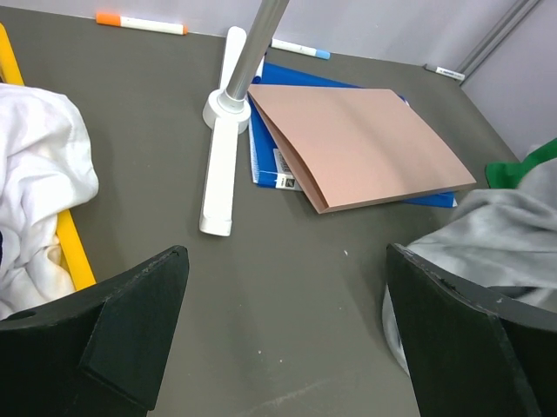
1. Estimate the camera's range to the spot at (271, 106).
46.5 centimetres.
2. Under 17 centimetres from the camera, the spot at (321, 289)?
Nope.
3. is the spot at (287, 213) closer than 65 centimetres to the camera
Yep.
4. Quick sanity check: the spot at (69, 254) more than 10 centimetres out from the camera?
Yep.
5. How far into the scene is the spot at (487, 26), counting from the camera?
73.6 centimetres.
